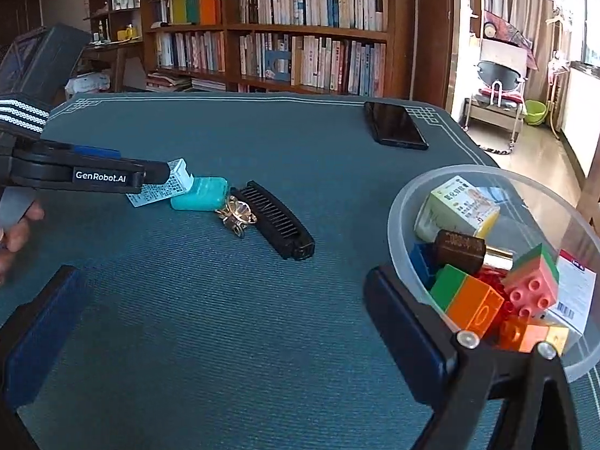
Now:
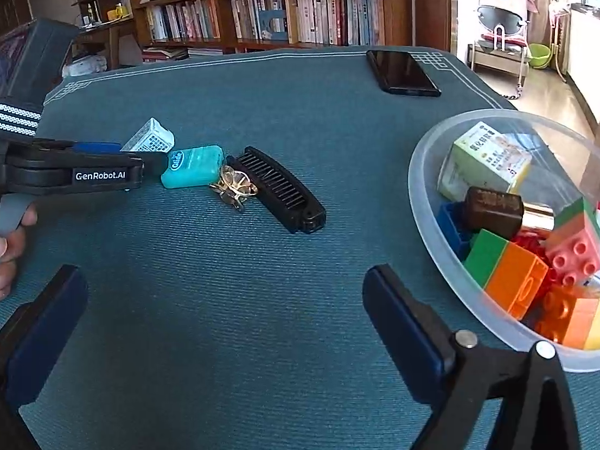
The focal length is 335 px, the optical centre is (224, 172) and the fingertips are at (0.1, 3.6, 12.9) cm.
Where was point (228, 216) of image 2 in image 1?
[228, 239]
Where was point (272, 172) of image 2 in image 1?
[271, 206]
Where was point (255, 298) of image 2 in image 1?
[247, 312]
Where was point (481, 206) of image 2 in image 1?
[448, 246]
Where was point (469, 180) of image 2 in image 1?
[441, 224]
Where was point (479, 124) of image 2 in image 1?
[456, 177]
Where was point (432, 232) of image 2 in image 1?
[404, 265]
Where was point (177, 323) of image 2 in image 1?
[176, 327]
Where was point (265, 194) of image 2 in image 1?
[263, 223]
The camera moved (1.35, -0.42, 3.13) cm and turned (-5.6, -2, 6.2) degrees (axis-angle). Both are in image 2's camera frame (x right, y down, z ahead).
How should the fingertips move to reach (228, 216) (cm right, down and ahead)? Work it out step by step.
Same point in image 1: (228, 239)
Lens distortion: small
Without the rotation = (228, 239) rotated by (5.6, 2, -6.2) degrees = (245, 204)
Shift in x = 245 − 228 = 17 px
Pixels from centre = 245 − 224 = 21 px
Depth = (focal length × move right − pixels from centre × move ahead) / shift = (335 × 1.35 − 21 × 3.13) / 17 = (452.25 − 65.73) / 17 = 386.52 / 17 = 22.7 cm
Right of the camera = (x − centre x) × depth / focal length = (228 − 224) × 22.7 / 335 = 0.3 cm
Down from the camera = (y − centre y) × depth / focal length = (216 − 172) × 22.7 / 335 = 3.0 cm
Offset = (right, down, depth) − fingertips = (0.3, 3.0, 22.7) − (0.1, 3.6, 12.9) = (0.2, -0.6, 9.8) cm
Would the fingertips close on that exact spot? no
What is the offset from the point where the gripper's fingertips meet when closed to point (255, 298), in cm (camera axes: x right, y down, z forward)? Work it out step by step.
Same point in image 1: (247, 312)
Lens distortion: small
Without the rotation = (247, 312) rotated by (5.6, 2, -6.2) degrees = (271, 272)
Shift in y = 272 − 298 = -26 px
Pixels from centre = 272 − 172 = 100 px
Depth = (focal length × move down − pixels from centre × move ahead) / shift = (335 × (-0.42) − 100 × 3.13) / (-26) = (-140.7 − 313) / (-26) = -453.7 / (-26) = 17.4 cm
Right of the camera ≈ 1.7 cm
Down from the camera ≈ 7.0 cm
Offset = (right, down, depth) − fingertips = (1.7, 7.0, 17.4) − (0.1, 3.6, 12.9) = (1.6, 3.4, 4.5) cm
Would the fingertips close on that exact spot? no
